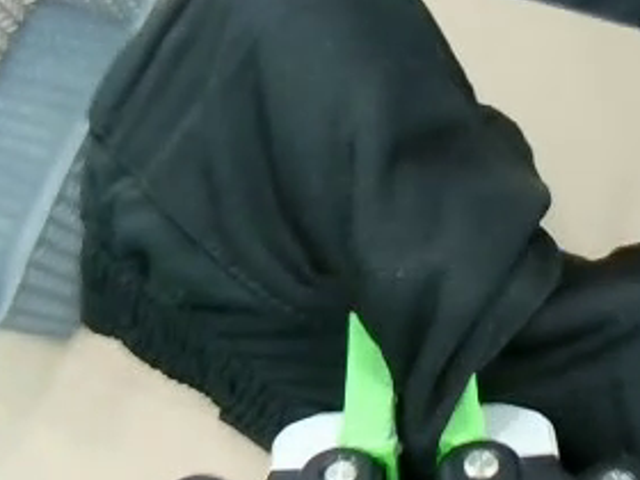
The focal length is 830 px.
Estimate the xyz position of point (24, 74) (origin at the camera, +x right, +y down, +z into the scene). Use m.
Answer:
(-0.291, -0.153, 0.760)

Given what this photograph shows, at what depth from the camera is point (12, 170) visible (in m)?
0.738

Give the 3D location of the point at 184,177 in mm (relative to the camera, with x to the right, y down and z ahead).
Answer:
(-27, -12, 163)

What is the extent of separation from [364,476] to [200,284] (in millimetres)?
69

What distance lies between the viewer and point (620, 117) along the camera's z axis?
0.632 metres

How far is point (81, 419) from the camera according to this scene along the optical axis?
2.212ft

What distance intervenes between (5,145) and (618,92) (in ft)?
1.819

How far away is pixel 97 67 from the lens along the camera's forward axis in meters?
0.741

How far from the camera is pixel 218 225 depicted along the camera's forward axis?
15.9 cm

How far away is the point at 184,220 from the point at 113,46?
0.627m

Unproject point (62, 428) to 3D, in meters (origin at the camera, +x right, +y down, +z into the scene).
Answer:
(-0.222, 0.162, 0.677)

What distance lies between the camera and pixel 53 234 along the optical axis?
60.1cm

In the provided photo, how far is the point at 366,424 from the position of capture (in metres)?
0.117

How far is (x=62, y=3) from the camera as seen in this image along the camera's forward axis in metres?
0.767

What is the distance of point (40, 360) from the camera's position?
0.694 metres
